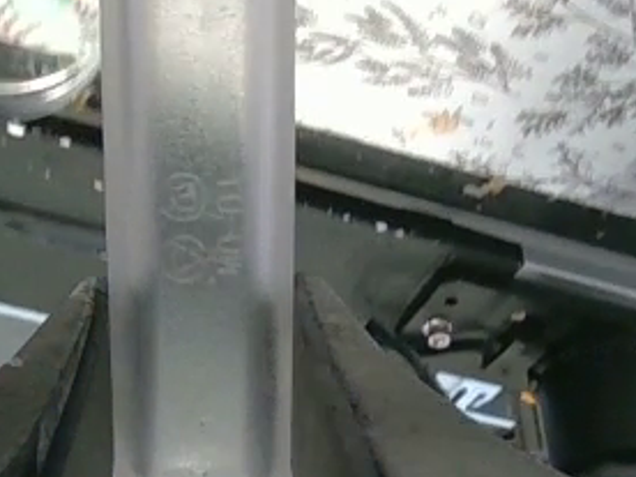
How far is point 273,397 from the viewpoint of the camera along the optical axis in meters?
0.132

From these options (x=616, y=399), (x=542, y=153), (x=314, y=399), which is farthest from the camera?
(x=616, y=399)

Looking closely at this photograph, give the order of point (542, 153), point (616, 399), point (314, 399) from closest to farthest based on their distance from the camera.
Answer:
point (314, 399) < point (542, 153) < point (616, 399)

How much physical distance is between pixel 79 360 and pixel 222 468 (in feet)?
0.118

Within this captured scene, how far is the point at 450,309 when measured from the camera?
46.3cm

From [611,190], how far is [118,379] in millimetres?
321

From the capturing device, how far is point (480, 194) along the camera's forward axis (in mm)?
443

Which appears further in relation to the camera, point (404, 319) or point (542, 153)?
point (404, 319)

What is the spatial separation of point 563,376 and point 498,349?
34mm

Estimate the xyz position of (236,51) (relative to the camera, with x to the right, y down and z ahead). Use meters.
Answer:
(-0.010, -0.022, 0.113)

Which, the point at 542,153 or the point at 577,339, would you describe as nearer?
the point at 542,153

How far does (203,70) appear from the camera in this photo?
0.372ft

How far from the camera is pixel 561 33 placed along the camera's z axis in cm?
35.2

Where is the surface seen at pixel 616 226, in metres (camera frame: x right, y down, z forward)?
(0.130, -0.006, 0.456)

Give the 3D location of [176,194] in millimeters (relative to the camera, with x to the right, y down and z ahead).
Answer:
(-17, -5, 119)

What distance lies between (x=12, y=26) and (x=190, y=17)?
255 millimetres

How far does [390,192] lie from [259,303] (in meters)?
0.318

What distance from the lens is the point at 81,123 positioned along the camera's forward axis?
39.2 centimetres

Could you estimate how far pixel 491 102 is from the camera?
1.234ft

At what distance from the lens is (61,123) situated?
39.1 centimetres

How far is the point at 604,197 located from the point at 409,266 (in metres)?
0.087

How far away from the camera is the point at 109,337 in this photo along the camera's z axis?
0.122 m
